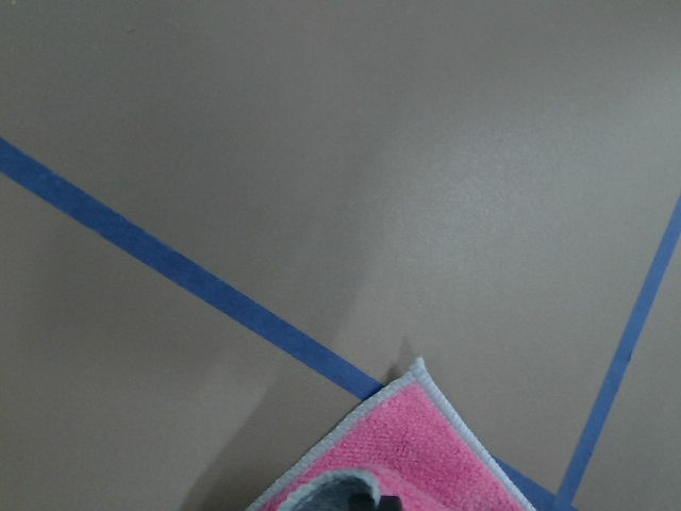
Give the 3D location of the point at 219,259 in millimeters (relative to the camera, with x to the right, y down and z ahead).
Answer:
(-47, 1, 193)

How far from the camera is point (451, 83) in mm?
231

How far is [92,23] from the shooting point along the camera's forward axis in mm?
185

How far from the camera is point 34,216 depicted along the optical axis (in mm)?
174

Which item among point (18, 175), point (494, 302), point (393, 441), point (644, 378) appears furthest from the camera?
point (644, 378)

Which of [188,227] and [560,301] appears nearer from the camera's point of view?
[188,227]

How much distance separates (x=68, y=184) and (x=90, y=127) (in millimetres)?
23

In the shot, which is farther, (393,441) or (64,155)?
(393,441)

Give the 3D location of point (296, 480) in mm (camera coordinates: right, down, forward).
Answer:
(-17, 88, 195)

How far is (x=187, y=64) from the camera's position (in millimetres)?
194

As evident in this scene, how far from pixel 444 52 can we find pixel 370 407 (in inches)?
6.45

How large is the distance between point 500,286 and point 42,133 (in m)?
0.198

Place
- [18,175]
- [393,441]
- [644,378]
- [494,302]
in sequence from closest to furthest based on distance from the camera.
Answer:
[18,175], [393,441], [494,302], [644,378]

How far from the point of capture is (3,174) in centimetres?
17.2

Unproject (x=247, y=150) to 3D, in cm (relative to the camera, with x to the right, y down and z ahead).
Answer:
(-3.7, -4.3, 19.9)

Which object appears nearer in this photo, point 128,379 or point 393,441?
point 128,379

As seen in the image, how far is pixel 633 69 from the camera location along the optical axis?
0.266 meters

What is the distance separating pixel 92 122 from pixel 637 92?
26.9 centimetres

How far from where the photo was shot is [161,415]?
18.2 centimetres

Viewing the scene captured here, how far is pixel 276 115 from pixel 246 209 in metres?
0.041

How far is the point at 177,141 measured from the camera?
0.191m

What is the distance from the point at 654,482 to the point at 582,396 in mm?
64

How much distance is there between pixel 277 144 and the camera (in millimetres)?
203
